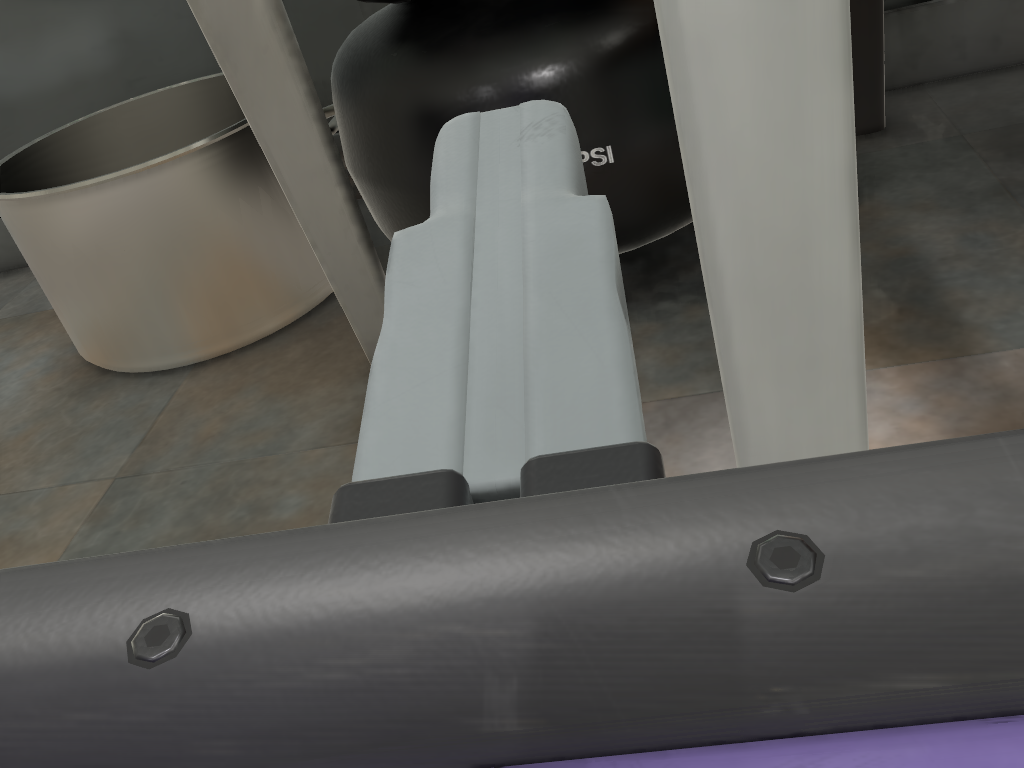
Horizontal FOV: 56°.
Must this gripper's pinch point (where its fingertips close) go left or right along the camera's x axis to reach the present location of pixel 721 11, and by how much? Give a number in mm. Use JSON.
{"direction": "right", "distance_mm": 42}

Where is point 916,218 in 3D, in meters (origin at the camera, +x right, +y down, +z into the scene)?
(0.281, -0.115, 0.664)

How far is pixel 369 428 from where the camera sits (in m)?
0.094

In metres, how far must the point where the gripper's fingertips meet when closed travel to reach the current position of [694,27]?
0.075

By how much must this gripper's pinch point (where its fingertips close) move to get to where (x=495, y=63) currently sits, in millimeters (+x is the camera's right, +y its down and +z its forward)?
(-10, -145, 375)

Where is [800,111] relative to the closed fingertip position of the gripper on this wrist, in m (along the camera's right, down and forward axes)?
(0.061, -0.028, 0.057)

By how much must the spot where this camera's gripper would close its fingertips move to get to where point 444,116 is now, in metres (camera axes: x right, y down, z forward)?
(-0.039, -0.121, 0.392)

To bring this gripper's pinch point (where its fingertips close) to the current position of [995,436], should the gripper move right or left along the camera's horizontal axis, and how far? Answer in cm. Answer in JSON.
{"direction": "right", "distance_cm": 3.2}

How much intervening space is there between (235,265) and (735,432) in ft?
1.811

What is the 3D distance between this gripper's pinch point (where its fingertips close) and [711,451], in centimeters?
38.0

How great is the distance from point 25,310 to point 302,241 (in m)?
0.380

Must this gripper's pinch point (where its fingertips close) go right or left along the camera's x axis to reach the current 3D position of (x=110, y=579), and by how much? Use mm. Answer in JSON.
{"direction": "left", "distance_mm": 31}

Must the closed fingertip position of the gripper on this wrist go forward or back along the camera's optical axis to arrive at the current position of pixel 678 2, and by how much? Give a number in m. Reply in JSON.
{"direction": "forward", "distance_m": 0.047}

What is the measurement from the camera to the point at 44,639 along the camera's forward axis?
0.227 feet

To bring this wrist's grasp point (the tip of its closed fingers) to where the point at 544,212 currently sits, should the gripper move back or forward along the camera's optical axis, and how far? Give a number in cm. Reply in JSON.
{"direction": "back", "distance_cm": 3.5}

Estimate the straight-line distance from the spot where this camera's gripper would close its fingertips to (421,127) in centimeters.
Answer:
42.2

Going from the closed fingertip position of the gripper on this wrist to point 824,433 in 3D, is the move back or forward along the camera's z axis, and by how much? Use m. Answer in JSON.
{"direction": "forward", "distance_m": 0.105}

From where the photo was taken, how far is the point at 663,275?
27.03 inches

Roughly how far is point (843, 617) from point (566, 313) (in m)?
0.050

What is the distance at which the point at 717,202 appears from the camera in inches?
8.70
